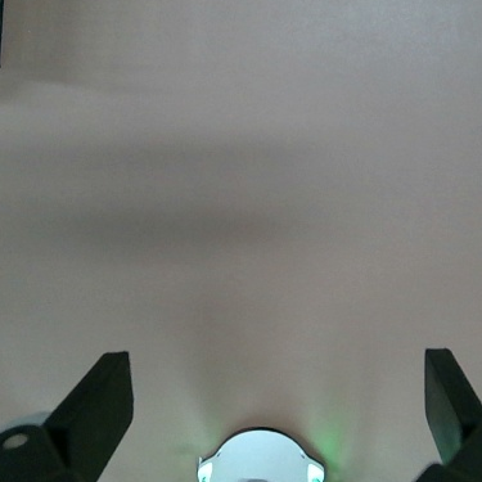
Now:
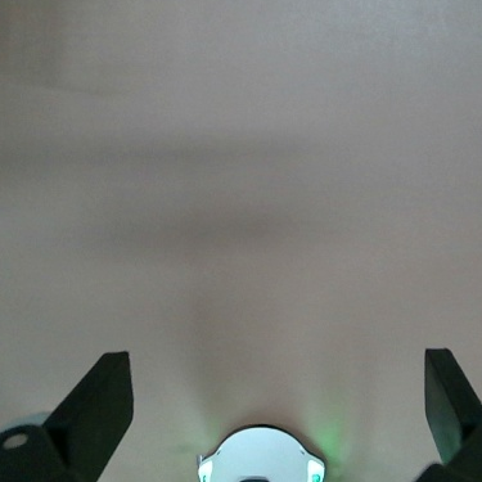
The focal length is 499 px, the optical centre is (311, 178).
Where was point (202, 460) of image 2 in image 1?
[202, 462]
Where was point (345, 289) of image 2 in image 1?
[349, 294]
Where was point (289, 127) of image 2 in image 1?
[299, 131]
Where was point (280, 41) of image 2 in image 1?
[293, 45]
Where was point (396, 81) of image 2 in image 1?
[406, 88]
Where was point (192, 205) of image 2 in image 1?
[199, 205]
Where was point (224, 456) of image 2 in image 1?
[224, 458]
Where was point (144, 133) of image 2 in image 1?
[154, 132]
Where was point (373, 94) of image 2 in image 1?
[383, 100]
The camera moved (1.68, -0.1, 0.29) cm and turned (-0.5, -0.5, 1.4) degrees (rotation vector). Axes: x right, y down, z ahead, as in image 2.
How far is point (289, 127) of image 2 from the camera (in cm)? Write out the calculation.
Same point in image 1: (299, 131)
Lens distortion: small
Corrected for the turn = (299, 131) rotated by (0.5, 0.5, -1.4) degrees = (302, 127)
Parallax in x = 302 - 289 = 13 px
Pixels from centre = 302 - 311 = -9 px
Depth = (focal length · move right - pixels from centre · move ahead) / parallax = (499 · 1.68 - (-9) · 0.29) / 13 = (838.32 - (-2.61)) / 13 = 840.93 / 13 = 64.7 cm
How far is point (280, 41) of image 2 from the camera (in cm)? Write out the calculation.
Same point in image 1: (293, 45)
Lens distortion: small
Corrected for the turn = (293, 45) rotated by (0.5, 0.5, -1.4) degrees = (294, 41)
Parallax in x = 294 - 280 = 14 px
Pixels from centre = 294 - 311 = -17 px
Depth = (focal length · move right - pixels from centre · move ahead) / parallax = (499 · 1.68 - (-17) · 0.29) / 14 = (838.32 - (-4.93)) / 14 = 843.25 / 14 = 60.2 cm
